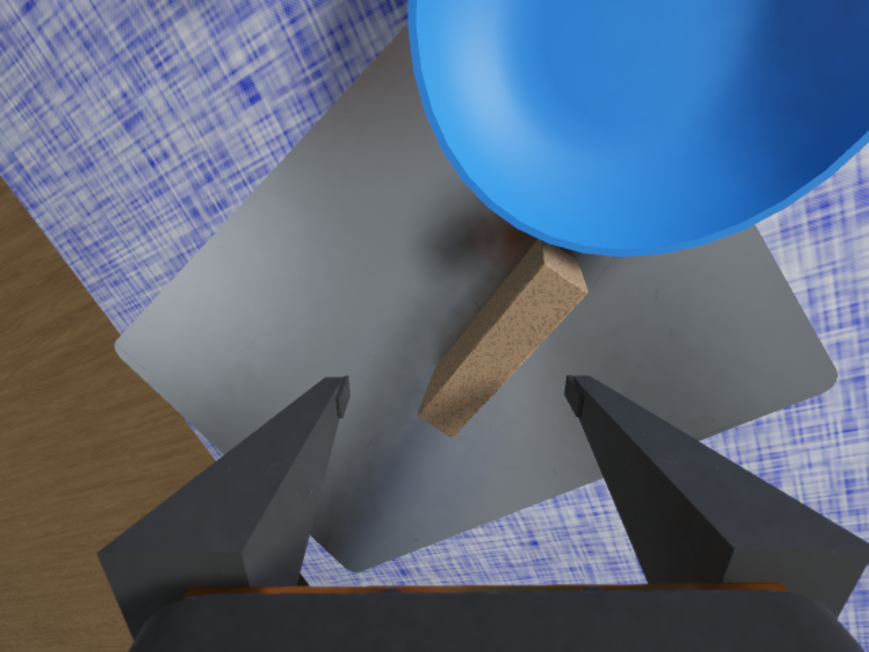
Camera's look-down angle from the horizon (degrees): 62°
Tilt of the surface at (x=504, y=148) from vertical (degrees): 52°
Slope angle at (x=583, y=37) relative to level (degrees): 0°
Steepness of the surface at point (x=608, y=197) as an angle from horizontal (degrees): 36°
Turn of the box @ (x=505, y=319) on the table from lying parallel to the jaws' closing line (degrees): 57°
